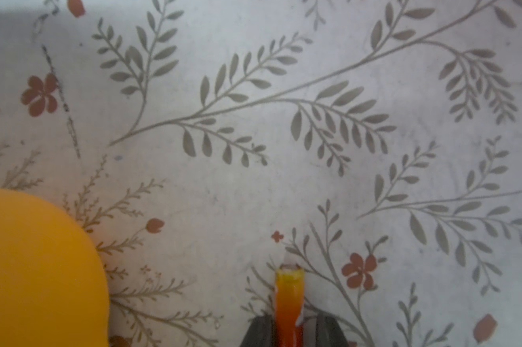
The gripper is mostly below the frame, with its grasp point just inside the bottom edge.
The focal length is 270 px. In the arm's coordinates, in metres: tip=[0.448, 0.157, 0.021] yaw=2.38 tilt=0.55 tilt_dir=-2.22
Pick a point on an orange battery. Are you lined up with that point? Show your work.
Orange battery: pixel (290, 275)
Spot straight below the gripper: (295, 333)
Error right in the image ≈ -0.001 m
Error up in the image ≈ 0.020 m
Image right, in the arm's axes = (cos(yaw), sin(yaw)) = (cos(2.38), sin(2.38)) = (-0.724, 0.690)
Image up, in the arm's axes = (-sin(yaw), cos(yaw)) = (-0.690, -0.724)
Move = error right × image right + error up × image up = -0.001 × (-0.724, 0.690) + 0.020 × (-0.690, -0.724) = (-0.013, -0.015) m
Goal = tip + move = (0.448, 0.157) + (-0.013, -0.015) = (0.435, 0.142) m
Distance to move = √((-0.013)² + (-0.015)²) = 0.01985 m
Lined up (within 0.02 m)? 0.01985 < 0.02, so yes
